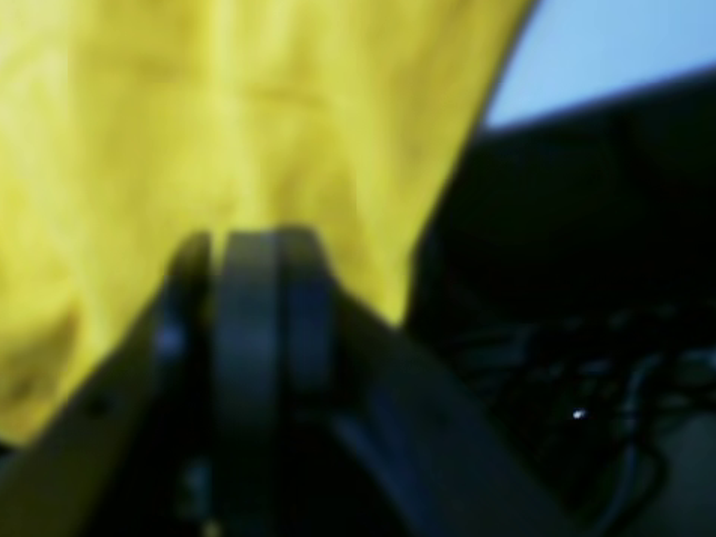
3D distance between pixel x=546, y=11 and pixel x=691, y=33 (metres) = 0.021
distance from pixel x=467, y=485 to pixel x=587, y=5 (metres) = 0.090
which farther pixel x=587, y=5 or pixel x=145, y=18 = pixel x=145, y=18
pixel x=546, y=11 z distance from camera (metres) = 0.138
